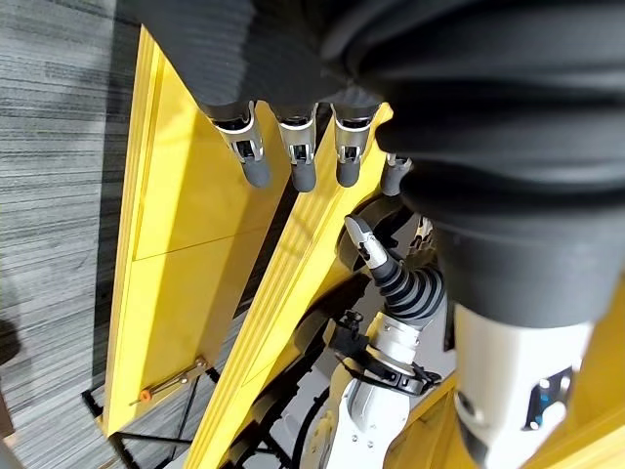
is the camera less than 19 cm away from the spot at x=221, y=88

yes

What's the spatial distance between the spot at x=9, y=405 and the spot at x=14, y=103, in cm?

95.6

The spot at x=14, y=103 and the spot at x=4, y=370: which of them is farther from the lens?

spot at x=4, y=370

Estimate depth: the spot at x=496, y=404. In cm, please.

8.0

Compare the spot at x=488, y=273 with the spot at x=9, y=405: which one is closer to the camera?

spot at x=488, y=273

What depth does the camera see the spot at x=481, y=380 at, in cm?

7.9

